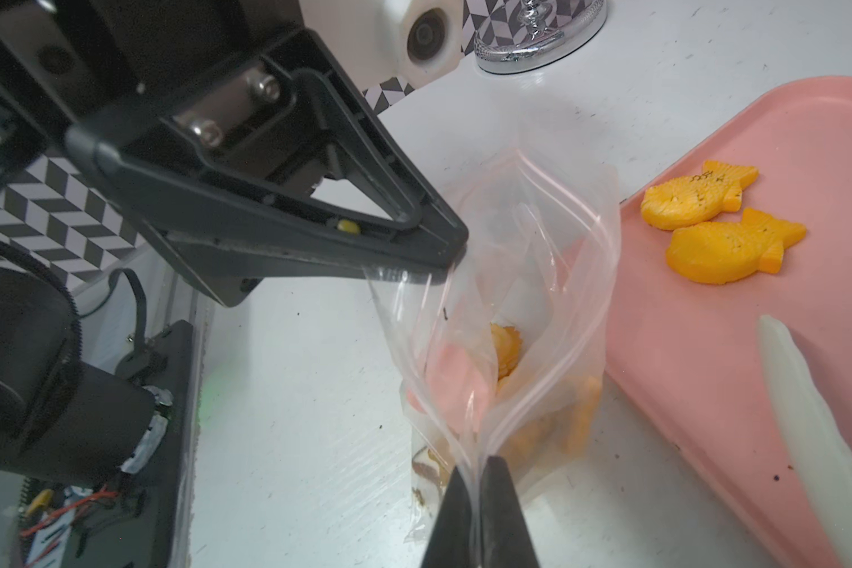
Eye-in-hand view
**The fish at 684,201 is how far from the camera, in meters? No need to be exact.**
0.21 meters

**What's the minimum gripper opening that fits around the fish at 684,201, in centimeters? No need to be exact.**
3 centimeters

